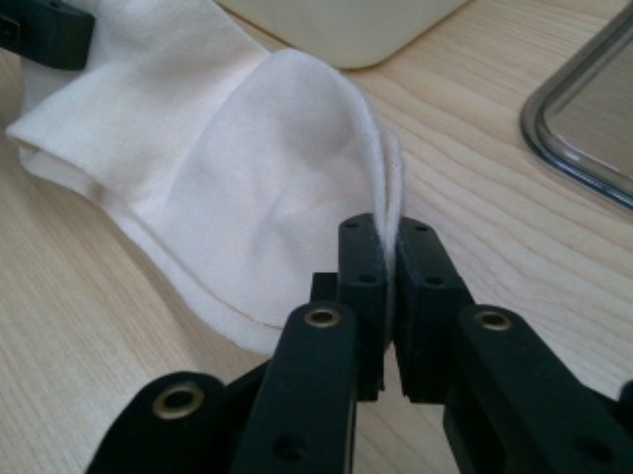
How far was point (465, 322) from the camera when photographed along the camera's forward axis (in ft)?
0.225

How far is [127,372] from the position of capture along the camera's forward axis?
144 mm

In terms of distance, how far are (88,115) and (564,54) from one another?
20.8cm

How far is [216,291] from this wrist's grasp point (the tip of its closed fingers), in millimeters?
47

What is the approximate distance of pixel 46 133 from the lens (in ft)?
0.485

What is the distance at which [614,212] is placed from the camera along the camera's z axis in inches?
5.78

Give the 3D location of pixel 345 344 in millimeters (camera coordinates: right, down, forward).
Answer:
(4, 16, 64)

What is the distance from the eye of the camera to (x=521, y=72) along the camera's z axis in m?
0.194

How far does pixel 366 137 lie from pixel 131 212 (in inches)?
3.81

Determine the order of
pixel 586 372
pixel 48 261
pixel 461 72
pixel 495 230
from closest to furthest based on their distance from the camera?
pixel 586 372 → pixel 495 230 → pixel 48 261 → pixel 461 72

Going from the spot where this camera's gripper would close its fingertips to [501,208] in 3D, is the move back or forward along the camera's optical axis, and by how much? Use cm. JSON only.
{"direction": "forward", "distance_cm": 4.4}

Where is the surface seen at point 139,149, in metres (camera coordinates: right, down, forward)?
(-0.066, -0.033, 0.165)

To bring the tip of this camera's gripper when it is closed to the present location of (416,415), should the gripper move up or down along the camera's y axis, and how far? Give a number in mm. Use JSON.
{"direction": "down", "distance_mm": 45}

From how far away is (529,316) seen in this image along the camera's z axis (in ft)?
0.433

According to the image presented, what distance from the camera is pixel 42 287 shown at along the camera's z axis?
16.8 cm

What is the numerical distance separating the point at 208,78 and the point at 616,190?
0.159m

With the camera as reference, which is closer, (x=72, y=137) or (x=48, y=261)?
(x=72, y=137)

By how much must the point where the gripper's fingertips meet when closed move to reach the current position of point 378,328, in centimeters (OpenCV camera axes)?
(-0.6, 1.0, -3.6)

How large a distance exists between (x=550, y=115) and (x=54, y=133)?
0.614ft

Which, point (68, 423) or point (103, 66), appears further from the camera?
point (103, 66)

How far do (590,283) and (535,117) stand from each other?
0.077 m

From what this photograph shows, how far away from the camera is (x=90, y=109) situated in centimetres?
15.8

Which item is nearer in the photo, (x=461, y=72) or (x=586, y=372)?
(x=586, y=372)

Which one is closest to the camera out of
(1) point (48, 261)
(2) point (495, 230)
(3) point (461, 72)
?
(2) point (495, 230)

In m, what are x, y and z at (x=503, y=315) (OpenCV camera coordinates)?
(0.031, 0.013, 0.070)

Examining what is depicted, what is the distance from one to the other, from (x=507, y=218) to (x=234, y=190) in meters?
0.097

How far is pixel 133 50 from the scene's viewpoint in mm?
160
